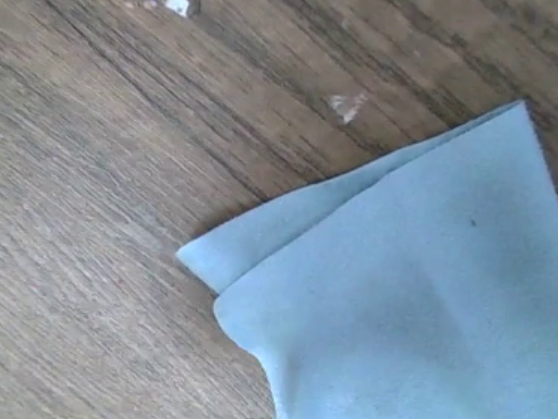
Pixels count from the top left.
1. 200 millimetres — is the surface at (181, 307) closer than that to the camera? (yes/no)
Yes
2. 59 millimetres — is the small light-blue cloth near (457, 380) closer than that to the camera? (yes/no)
No
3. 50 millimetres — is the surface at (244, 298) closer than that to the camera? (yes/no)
No
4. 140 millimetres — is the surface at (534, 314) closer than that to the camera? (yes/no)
Yes
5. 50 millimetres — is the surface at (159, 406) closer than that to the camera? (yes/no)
No
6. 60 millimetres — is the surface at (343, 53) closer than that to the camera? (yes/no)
No
